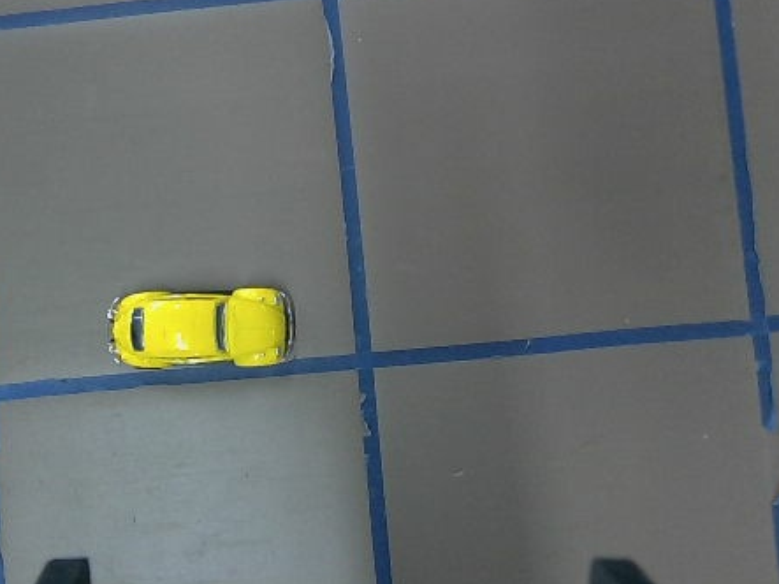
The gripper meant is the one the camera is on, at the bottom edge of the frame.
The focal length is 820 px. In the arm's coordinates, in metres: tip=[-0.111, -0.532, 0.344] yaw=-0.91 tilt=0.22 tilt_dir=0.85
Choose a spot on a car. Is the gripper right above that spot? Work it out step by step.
Car: at (243, 326)
Going straight down, the gripper lands at: (319, 434)
Gap right in the image ~ -0.043 m
Gap up in the image ~ 0.067 m
Image right, in the arm's axes = (cos(yaw), sin(yaw)) = (cos(-0.91), sin(-0.91)) = (0.614, -0.790)
Image up, in the arm's axes = (-sin(yaw), cos(yaw)) = (0.790, 0.614)
Move = gap right * image right + gap up * image up = -0.043 * (0.614, -0.790) + 0.067 * (0.790, 0.614) = (0.027, 0.075) m
Target = tip + move = (-0.111, -0.532) + (0.027, 0.075) = (-0.084, -0.457) m
Length of the move = sqrt(0.027**2 + 0.075**2) = 0.080 m
Lined up (within 0.02 m)? 0.080 >= 0.02, so no
